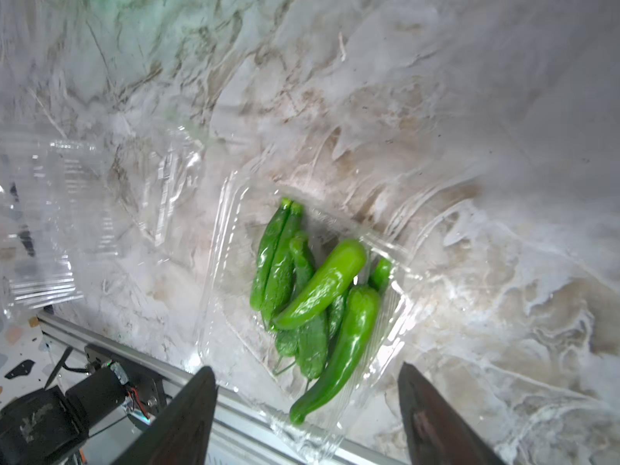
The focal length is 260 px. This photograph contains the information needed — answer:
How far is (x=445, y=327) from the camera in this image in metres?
0.184

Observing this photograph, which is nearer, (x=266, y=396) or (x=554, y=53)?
(x=554, y=53)

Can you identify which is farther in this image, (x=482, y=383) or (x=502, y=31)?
(x=482, y=383)

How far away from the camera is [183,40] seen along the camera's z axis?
227mm

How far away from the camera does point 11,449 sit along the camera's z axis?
29.5 cm

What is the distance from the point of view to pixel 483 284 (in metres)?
0.167

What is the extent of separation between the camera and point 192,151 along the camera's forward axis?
0.826 feet

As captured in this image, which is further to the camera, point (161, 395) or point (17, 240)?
point (17, 240)

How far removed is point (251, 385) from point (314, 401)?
0.443 ft

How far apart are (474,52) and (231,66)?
173 mm

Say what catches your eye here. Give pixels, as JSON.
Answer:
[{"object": "clear container", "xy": [219, 241]}]

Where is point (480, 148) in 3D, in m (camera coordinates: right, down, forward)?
(0.099, -0.045, 0.152)

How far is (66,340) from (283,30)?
25.85 inches

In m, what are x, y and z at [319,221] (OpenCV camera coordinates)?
(0.007, -0.008, 0.208)

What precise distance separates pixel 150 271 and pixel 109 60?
0.223m

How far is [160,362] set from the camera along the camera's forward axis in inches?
14.54

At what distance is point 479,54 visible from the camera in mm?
142

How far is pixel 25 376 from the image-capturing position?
1.801ft
